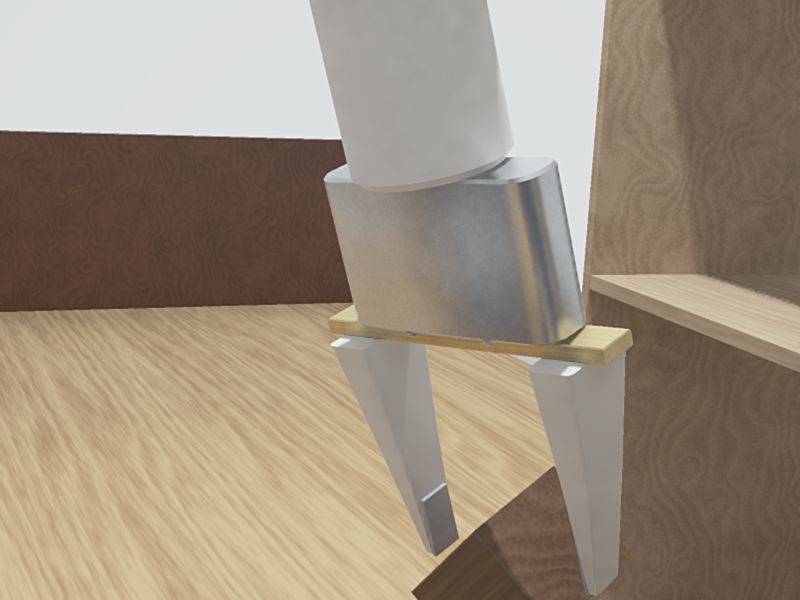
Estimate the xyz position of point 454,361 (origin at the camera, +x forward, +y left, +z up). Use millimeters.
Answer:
(1536, -62, -70)

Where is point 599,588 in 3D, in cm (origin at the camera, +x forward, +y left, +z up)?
(46.3, -6.9, -9.9)

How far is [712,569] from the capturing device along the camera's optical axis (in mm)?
725

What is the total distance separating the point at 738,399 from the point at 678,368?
42 millimetres

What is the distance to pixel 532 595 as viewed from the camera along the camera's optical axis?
459 mm

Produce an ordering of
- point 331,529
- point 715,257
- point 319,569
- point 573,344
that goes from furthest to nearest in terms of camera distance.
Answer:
1. point 331,529
2. point 319,569
3. point 715,257
4. point 573,344

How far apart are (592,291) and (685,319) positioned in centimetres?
9.1

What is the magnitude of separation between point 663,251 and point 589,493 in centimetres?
26.2

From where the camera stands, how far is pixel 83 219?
5.522ft

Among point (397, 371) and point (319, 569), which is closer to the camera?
point (397, 371)

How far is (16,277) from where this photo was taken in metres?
1.663

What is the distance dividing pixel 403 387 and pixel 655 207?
23.1 cm

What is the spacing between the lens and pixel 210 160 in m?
1.736

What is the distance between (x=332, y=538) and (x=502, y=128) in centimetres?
58.4

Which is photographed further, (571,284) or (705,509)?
(705,509)

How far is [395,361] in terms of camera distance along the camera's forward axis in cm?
49.0

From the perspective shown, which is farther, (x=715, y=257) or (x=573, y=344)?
(x=715, y=257)

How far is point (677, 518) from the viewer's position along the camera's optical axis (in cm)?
71.1

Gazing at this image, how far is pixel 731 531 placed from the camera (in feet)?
2.376

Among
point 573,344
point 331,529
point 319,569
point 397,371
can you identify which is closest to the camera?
point 573,344

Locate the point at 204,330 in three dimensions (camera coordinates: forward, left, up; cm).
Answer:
(162.4, 23.6, -3.7)

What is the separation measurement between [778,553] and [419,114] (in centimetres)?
43.1

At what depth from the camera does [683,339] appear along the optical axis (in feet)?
2.268
